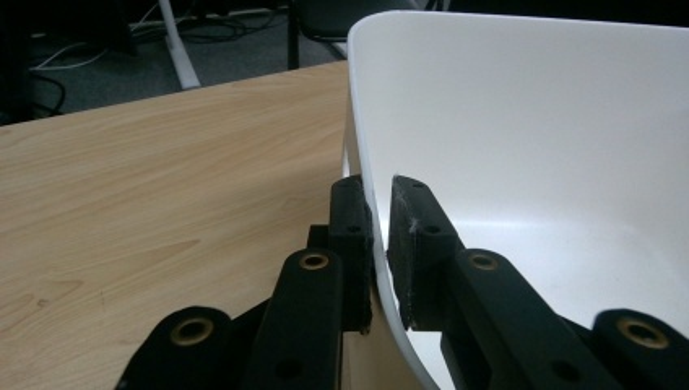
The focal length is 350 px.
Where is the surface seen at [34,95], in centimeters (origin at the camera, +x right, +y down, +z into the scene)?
(-120.3, -39.2, 136.1)

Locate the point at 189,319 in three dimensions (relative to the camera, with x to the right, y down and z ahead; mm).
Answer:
(-27, 22, 62)

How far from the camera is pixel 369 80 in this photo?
8.15 inches

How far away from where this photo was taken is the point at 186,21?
177.6cm

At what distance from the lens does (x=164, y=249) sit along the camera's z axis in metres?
0.241

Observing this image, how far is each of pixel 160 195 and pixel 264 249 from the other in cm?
9.9

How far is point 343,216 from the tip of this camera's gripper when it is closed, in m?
0.030

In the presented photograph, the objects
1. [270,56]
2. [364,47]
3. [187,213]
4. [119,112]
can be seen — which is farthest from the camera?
[270,56]

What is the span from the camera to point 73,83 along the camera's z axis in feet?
4.653

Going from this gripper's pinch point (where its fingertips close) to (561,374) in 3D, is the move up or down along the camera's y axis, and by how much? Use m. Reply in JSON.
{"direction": "down", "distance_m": 0.018}

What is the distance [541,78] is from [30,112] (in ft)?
5.501

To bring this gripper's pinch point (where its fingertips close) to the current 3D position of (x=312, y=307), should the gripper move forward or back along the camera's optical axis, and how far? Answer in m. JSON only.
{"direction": "back", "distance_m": 0.052}

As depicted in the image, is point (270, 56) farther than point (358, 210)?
Yes

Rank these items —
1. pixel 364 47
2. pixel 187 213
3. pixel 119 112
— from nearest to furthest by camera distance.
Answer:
pixel 364 47 → pixel 187 213 → pixel 119 112

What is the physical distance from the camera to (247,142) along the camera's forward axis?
32.3cm

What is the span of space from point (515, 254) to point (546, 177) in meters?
0.061

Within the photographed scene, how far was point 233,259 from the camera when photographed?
0.784ft

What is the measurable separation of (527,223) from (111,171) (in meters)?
0.332

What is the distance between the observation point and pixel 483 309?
0.201ft

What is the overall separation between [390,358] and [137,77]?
174.4cm

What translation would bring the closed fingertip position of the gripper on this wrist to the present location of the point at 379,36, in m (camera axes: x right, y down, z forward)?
(0.010, -0.096, 0.082)

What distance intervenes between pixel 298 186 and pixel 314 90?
0.149 m

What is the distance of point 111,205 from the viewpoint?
263 mm

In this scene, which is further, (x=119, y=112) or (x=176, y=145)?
(x=119, y=112)

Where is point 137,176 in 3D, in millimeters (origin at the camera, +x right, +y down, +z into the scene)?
(-168, -16, 284)

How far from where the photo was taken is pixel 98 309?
0.210 meters

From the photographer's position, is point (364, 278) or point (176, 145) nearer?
point (364, 278)
